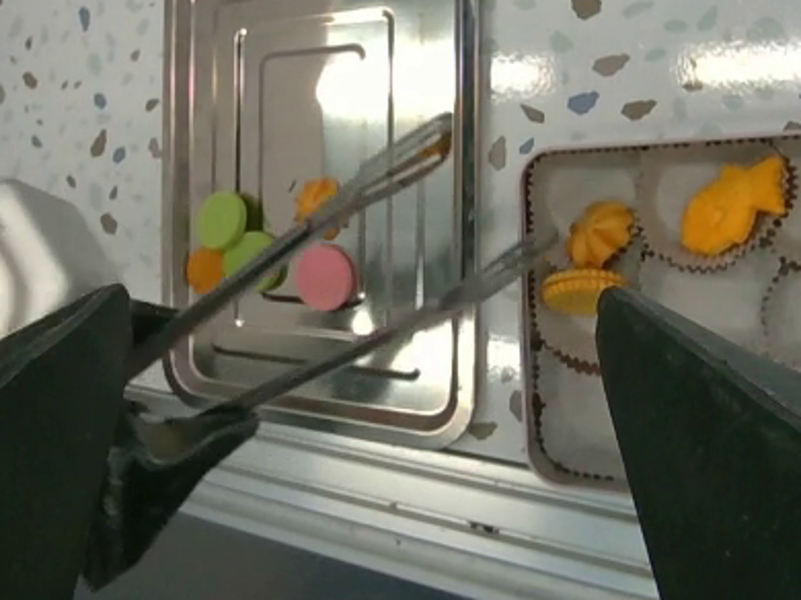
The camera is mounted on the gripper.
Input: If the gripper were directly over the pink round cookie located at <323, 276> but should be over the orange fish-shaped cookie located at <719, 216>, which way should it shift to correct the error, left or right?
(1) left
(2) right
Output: (2)
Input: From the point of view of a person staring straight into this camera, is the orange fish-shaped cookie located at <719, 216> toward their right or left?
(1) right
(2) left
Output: (2)
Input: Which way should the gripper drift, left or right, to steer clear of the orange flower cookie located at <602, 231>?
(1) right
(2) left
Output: (2)
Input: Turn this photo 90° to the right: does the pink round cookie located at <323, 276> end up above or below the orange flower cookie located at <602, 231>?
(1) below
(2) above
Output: (2)
